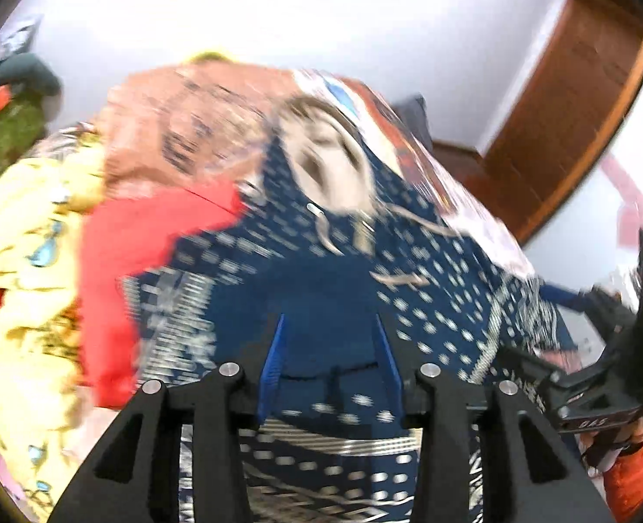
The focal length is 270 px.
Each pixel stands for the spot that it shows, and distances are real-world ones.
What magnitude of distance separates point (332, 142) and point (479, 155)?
213.5cm

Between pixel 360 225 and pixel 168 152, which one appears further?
pixel 168 152

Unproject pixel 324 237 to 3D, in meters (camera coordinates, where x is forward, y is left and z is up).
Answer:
(0.306, -0.003, 0.027)

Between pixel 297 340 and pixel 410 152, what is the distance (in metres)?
0.539

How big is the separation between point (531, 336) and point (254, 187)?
0.471 metres

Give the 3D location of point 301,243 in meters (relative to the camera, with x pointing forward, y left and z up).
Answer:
(0.308, 0.023, 0.021)

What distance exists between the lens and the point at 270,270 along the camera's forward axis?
0.891 ft

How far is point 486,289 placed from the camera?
320 millimetres

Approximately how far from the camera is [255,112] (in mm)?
473

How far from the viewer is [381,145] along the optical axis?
0.531 m

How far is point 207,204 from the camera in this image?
32.3 cm

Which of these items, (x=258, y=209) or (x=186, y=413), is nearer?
(x=186, y=413)

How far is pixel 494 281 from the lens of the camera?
12.72 inches

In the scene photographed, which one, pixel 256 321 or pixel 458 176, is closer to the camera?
pixel 256 321

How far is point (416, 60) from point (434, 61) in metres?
0.135

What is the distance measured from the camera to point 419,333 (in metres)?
0.268

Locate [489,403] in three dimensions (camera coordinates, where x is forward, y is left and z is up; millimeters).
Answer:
(64, -53, -46)

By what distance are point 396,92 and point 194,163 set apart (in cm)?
143.1

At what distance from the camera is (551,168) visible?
1249mm

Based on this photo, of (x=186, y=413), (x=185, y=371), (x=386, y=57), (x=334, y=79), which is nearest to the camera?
(x=186, y=413)

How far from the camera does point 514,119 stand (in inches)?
57.05

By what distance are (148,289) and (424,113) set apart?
1.609 m

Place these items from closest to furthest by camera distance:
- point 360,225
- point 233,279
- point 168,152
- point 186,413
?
point 186,413 → point 233,279 → point 360,225 → point 168,152
